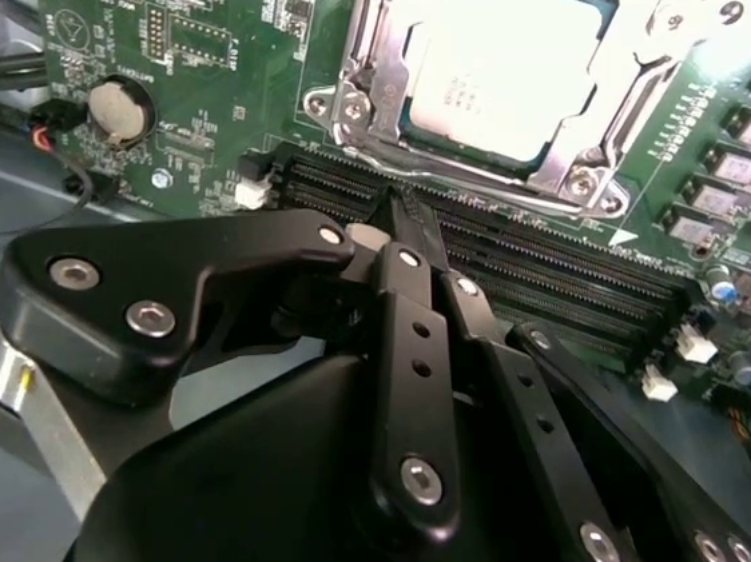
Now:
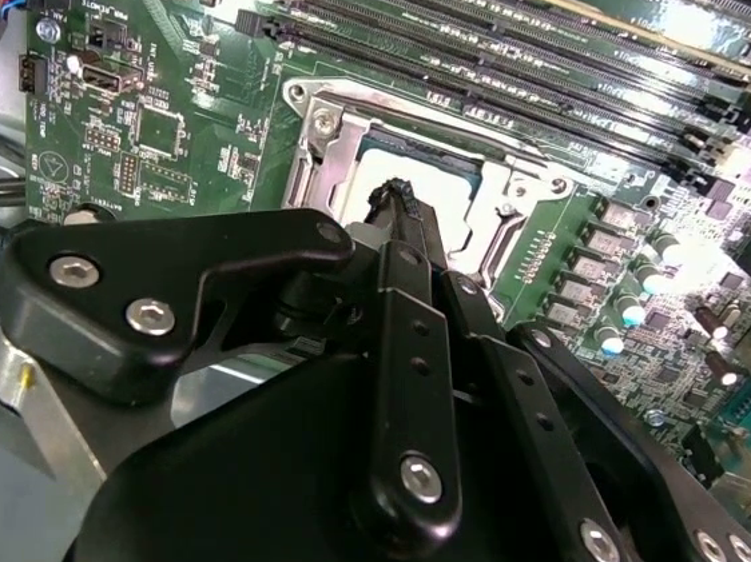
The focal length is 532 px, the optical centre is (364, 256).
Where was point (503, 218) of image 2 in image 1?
[642, 66]
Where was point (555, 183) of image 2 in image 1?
[725, 11]
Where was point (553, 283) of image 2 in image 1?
[703, 161]
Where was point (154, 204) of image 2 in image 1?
[189, 72]
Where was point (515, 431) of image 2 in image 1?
on the gripper
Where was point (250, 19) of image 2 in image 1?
out of view
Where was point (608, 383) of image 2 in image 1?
out of view
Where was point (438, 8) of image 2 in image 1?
out of view
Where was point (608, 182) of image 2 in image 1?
out of view
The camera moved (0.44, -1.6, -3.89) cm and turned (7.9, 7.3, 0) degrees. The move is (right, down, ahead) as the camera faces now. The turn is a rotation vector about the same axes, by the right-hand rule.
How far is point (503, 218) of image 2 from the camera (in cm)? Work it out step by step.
In image 1: (642, 66)
Lens distortion: small
Corrected for the turn = (642, 66) rotated by (-7.9, -7.3, 0) degrees = (552, 153)
Parallax in y = 153 - 218 = -65 px
Pixels from centre = 153 - 256 = -103 px
Depth = (focal length * move down - pixels from centre * move ahead) / parallax = (532 * (-1.6) - (-103) * (-3.89)) / (-65) = (-851.2 - 400.67) / (-65) = -1251.87 / (-65) = 19.3 cm
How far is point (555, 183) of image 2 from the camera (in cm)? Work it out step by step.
In image 1: (725, 11)
Lens distortion: small
Corrected for the turn = (725, 11) rotated by (-7.9, -7.3, 0) degrees = (619, 109)
Parallax in y = 109 - 183 = -74 px
Pixels from centre = 109 - 256 = -147 px
Depth = (focal length * move down - pixels from centre * move ahead) / parallax = (532 * (-1.6) - (-147) * (-3.89)) / (-74) = (-851.2 - 571.83) / (-74) = -1423.03 / (-74) = 19.2 cm
